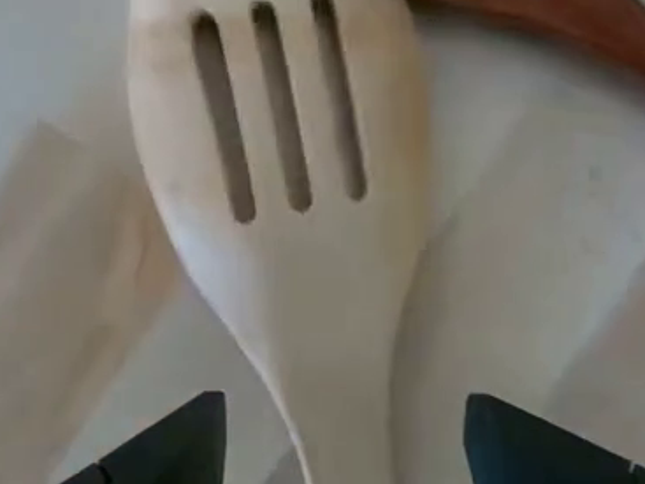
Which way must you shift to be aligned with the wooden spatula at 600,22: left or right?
right

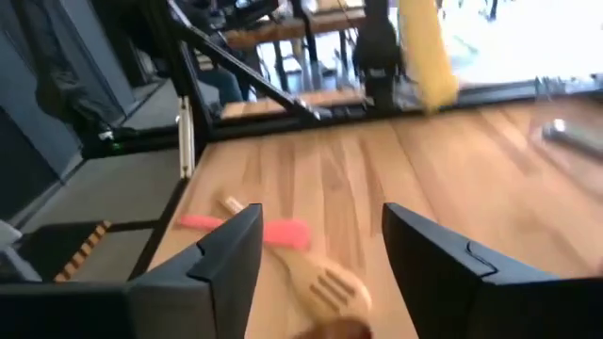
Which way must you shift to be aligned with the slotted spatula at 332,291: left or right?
right

